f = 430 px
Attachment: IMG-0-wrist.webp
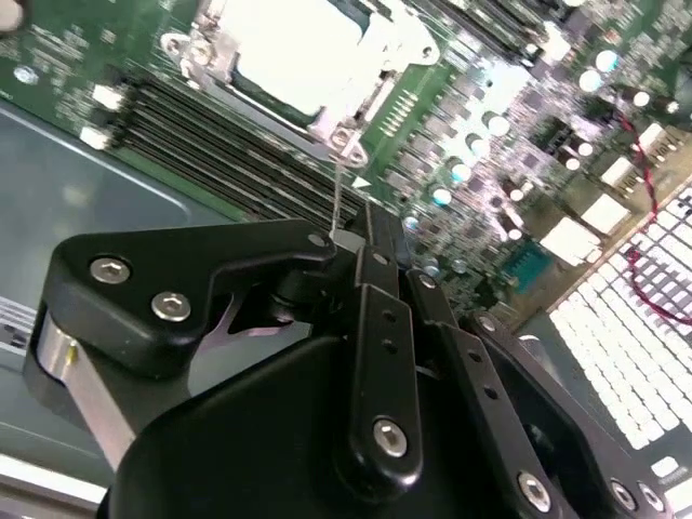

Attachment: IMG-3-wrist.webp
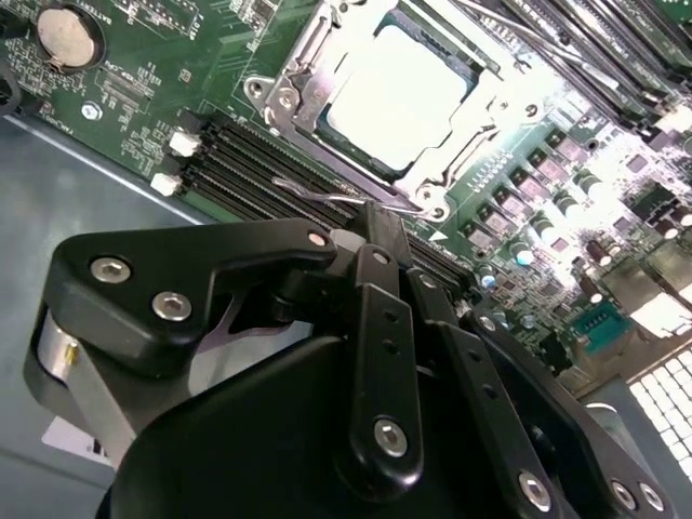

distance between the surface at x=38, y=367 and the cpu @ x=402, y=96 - 141 millimetres
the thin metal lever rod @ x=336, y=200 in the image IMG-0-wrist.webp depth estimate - 220 millimetres
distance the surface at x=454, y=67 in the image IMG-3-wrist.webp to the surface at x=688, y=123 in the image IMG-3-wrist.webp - 87 millimetres
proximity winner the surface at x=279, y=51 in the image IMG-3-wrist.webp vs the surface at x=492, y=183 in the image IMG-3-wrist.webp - the surface at x=279, y=51 in the image IMG-3-wrist.webp
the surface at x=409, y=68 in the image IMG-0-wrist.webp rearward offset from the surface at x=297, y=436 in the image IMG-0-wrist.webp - 122 millimetres
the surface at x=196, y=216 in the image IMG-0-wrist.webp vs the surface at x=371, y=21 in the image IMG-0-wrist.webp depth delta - 41 millimetres
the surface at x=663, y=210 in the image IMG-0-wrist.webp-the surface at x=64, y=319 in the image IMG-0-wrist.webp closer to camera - the surface at x=64, y=319 in the image IMG-0-wrist.webp
